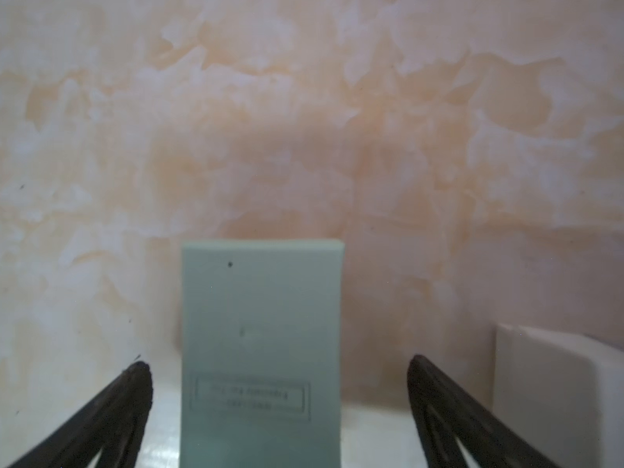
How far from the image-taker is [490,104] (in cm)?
11.2

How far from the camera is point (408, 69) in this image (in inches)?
4.38

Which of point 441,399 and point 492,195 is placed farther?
point 492,195

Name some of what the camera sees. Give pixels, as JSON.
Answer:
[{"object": "pale green box", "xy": [261, 324]}]

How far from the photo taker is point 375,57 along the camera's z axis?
0.363 feet

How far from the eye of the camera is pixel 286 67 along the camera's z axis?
0.11 meters

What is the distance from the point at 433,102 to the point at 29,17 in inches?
7.37

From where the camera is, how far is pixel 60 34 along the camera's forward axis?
0.10 metres

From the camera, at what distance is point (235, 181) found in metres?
0.11

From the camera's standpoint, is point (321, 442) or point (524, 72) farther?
point (524, 72)

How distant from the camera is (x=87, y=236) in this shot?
0.10 m

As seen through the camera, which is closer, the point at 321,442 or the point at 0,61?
the point at 321,442

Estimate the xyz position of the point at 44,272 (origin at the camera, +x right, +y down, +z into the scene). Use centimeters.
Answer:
(-11.8, 1.6, 10.2)

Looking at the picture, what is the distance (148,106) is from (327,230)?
9.3 cm

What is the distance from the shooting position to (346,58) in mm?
110

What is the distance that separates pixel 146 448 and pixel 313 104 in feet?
0.49

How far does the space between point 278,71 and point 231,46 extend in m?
0.02

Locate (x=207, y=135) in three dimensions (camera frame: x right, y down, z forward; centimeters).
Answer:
(-4.5, -4.0, 10.7)
